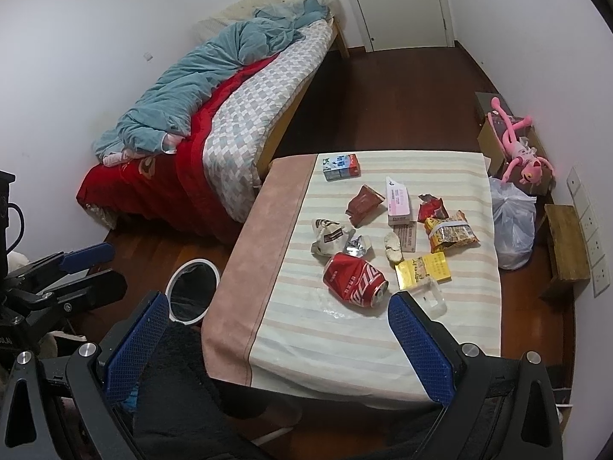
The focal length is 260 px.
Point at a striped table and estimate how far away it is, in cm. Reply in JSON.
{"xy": [474, 315], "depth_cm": 34.5}
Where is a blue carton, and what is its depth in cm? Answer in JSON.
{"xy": [340, 167], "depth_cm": 64.8}
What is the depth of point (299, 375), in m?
0.42
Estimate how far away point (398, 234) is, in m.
0.51
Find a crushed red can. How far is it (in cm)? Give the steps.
Pixel: (356, 284)
Opposite edges: (344, 303), (365, 260)
Apparent size = sqrt((365 - 344)**2 + (303 - 260)**2) = 48 px
True size ~ 8.5 cm
Depth = focal length * true size / apparent size = 260 * 8.5 / 48 = 46.0 cm
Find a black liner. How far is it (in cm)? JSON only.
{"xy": [193, 291], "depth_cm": 99.5}
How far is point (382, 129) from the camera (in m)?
1.41
